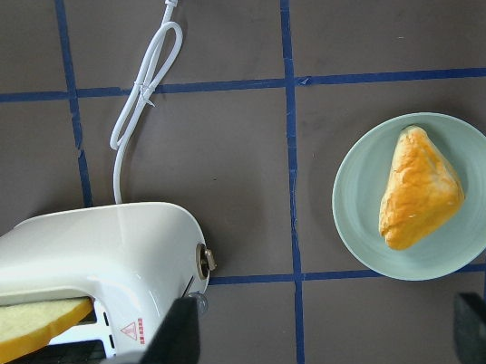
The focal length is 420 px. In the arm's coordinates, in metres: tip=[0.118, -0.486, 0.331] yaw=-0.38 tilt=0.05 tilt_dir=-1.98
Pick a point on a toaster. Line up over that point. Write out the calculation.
Toaster: at (131, 256)
Where the gripper would land: (303, 160)
Error right in the image: about -0.154 m
Error up in the image: about -0.059 m
Image right, in the arm's axes = (cos(yaw), sin(yaw)) = (cos(-0.38), sin(-0.38)) = (0.929, -0.371)
Image up, in the arm's axes = (-sin(yaw), cos(yaw)) = (0.371, 0.929)
Move = error right * image right + error up * image up = -0.154 * (0.929, -0.371) + (-0.059) * (0.371, 0.929) = (-0.165, 0.002) m
Goal = tip + move = (0.118, -0.486) + (-0.165, 0.002) = (-0.047, -0.484) m
Distance to move = sqrt((-0.165)^2 + 0.002^2) = 0.165 m
Lined up before moving (within 0.02 m)? 0.165 >= 0.02, so no
